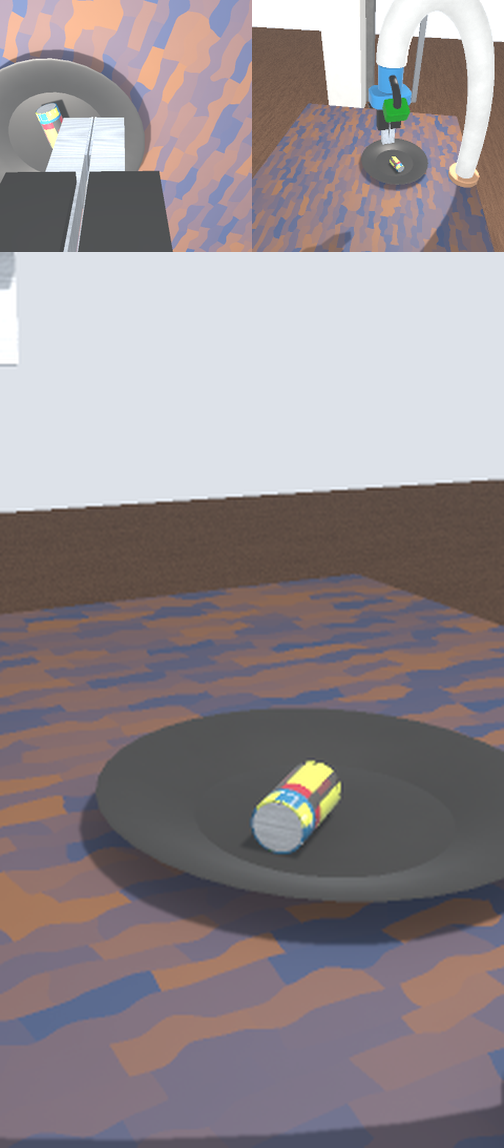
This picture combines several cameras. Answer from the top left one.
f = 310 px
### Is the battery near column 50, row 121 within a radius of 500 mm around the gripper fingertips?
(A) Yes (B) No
(A)

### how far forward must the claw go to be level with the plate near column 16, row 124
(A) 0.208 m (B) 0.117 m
(A)

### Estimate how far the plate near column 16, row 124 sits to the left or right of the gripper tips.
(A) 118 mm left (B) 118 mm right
(A)

